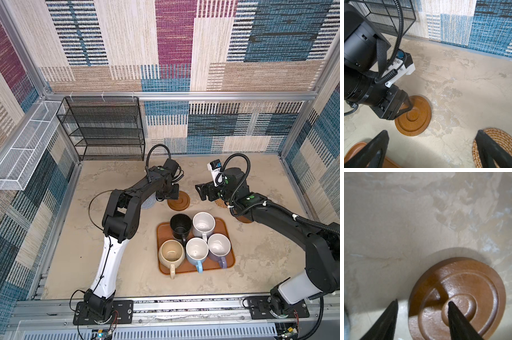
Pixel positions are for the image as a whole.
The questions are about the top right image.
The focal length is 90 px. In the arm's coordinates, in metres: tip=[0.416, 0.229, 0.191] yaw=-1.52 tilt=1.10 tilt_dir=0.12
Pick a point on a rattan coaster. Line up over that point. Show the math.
Rattan coaster: at (506, 145)
Where the gripper would land: (441, 147)
Error right in the picture ≈ 0.147 m
Error up in the picture ≈ 0.001 m
Picture right, in the arm's axes = (cos(yaw), sin(yaw)) = (cos(-1.52), sin(-1.52)) = (0.051, -0.999)
Picture up, in the arm's axes = (-sin(yaw), cos(yaw)) = (0.999, 0.051)
Move = error right × picture right + error up × picture up = 0.147 × (0.051, -0.999) + 0.001 × (0.999, 0.051) = (0.008, -0.147) m
New position = tip + move = (0.416, 0.229) + (0.008, -0.147) = (0.424, 0.082) m
Length of the move = √(0.008² + (-0.147)²) = 0.147 m
Already lined up (within 0.02 m)? 0.147 ≥ 0.02, so no
